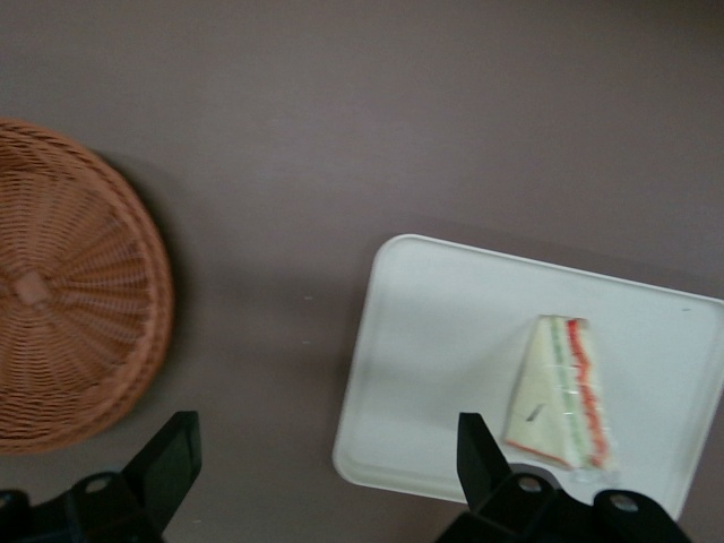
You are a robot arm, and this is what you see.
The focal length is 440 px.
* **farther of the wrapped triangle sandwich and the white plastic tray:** white plastic tray
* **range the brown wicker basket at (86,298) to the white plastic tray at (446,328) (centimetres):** 35.0
